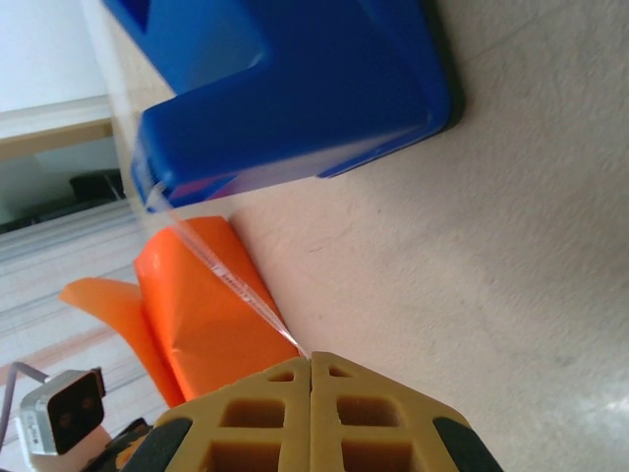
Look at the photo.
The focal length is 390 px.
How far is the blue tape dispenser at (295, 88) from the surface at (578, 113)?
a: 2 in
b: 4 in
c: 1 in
a
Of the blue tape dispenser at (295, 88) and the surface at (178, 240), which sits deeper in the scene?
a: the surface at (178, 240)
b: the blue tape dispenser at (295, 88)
a
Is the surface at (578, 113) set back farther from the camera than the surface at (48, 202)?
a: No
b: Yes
a
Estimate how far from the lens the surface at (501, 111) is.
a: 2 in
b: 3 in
b
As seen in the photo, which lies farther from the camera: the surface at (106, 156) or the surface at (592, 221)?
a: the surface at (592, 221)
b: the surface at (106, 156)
b
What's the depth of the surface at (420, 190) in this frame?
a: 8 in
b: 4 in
b
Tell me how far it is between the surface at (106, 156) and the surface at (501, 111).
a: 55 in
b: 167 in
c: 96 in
b
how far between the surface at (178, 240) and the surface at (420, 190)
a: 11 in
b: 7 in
b
